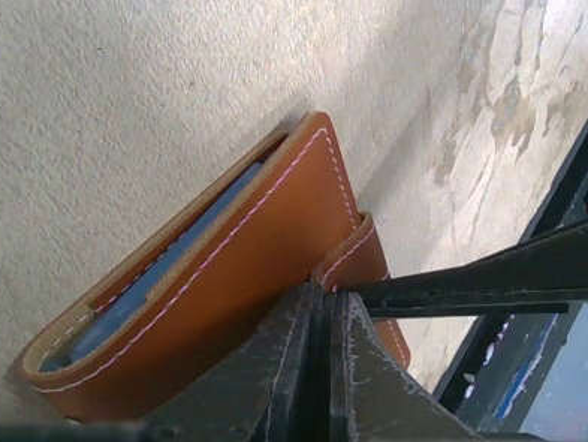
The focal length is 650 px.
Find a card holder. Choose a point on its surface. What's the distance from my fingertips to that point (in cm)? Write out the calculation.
Where the fingertips would meet: pixel (323, 302), depth ≈ 14.8 cm
Card holder: pixel (222, 258), depth ≈ 12.5 cm
Ahead = object depth - fingertip depth = 12.5 - 14.8 = -2.3 cm
Right of the fingertips ≈ -1.9 cm
Down from the fingertips ≈ -1.2 cm
Straight-line distance = sqrt(ahead^2 + right^2 + down^2) = sqrt((-2.3)^2 + (-1.9)^2 + (-1.2)^2) = 3.2 cm
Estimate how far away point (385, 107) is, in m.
0.180
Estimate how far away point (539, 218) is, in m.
0.331
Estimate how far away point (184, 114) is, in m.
0.124
